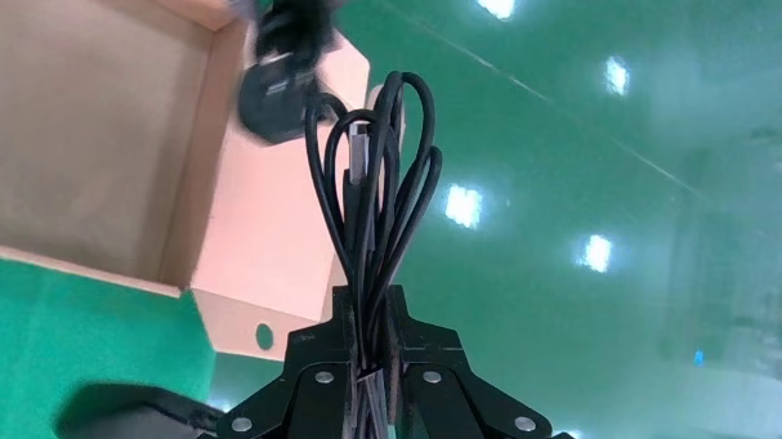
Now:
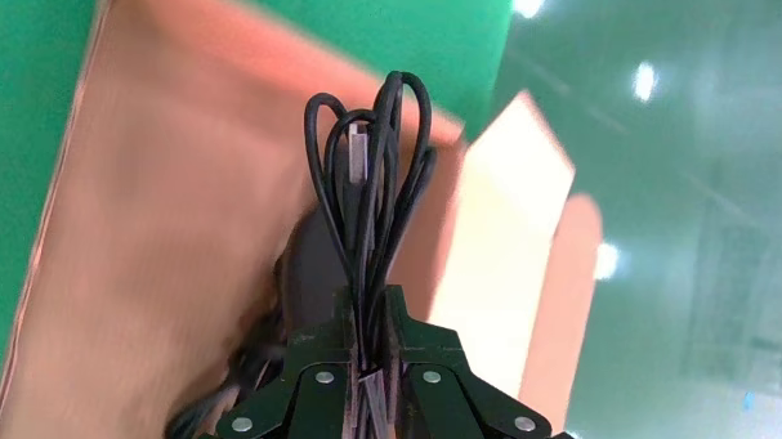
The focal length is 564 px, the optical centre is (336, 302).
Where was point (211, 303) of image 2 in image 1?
[86, 121]
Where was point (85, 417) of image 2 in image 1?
[1, 179]
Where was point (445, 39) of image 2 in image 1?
out of view
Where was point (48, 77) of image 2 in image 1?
out of view
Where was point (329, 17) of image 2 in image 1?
out of view
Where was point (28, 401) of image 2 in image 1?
out of view
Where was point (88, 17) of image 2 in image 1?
out of view
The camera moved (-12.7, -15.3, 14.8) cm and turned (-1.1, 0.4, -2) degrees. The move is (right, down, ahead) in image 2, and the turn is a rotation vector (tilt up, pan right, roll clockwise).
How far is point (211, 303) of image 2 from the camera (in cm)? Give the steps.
Match in image 1: (86, 121)
Lens distortion: small
Corrected for the turn = (86, 121) rotated by (1.1, -0.4, 2) degrees = (86, 100)
Shift in y = 100 − 303 = -203 px
Pixels from centre = 100 − 302 = -202 px
Depth = (focal length × move down − pixels from centre × move ahead) ÷ shift = (564 × (-15.3) − (-202) × 14.8) ÷ (-203) = (-8629.2 − (-2989.6)) ÷ (-203) = -5639.6 ÷ (-203) = 27.8 cm
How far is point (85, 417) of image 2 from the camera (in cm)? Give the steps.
Match in image 1: (1, 179)
Lens distortion: small
Corrected for the turn = (1, 179) rotated by (1.1, -0.4, 2) degrees = (-1, 155)
Shift in y = 155 − 417 = -262 px
Pixels from centre = 155 − 302 = -147 px
Depth = (focal length × move down − pixels from centre × move ahead) ÷ shift = (564 × (-15.3) − (-147) × 14.8) ÷ (-262) = (-8629.2 − (-2175.6)) ÷ (-262) = -6453.6 ÷ (-262) = 24.6 cm
